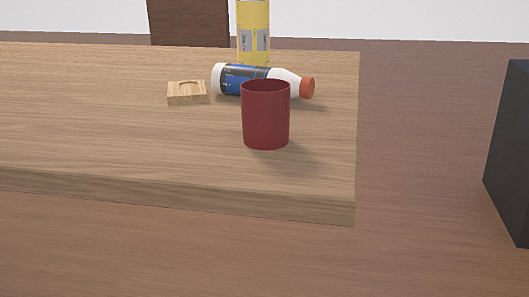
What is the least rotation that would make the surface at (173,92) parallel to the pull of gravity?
89 deg
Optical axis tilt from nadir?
65 deg
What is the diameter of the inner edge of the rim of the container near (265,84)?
5 centimeters
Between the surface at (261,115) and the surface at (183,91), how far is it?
23 centimeters
